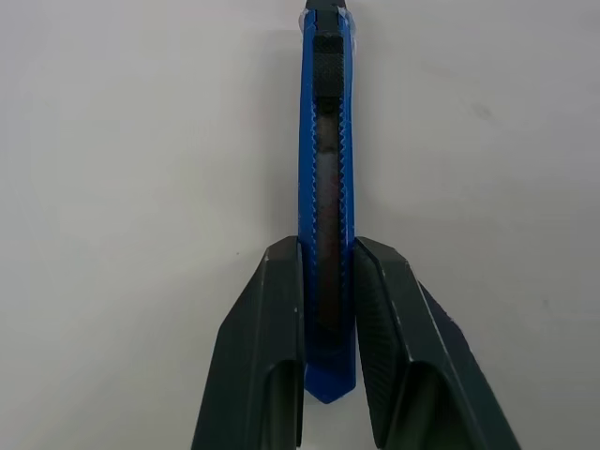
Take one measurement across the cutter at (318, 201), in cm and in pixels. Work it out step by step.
Actual size ≈ 1.4 cm
Opposite edges: (298, 201), (353, 201)
Apparent size = 353 − 298 = 55 px
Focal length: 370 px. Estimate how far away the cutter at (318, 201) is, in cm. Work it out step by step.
Distance = focal length × actual size ÷ apparent size = 370 × 1.4 ÷ 55 = 9.4 cm
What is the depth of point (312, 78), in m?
0.10
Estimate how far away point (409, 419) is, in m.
0.06
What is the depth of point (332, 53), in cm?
9.8
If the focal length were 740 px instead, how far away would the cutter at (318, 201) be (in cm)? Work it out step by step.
Distance = focal length × actual size ÷ apparent size = 740 × 1.4 ÷ 55 = 18.8 cm
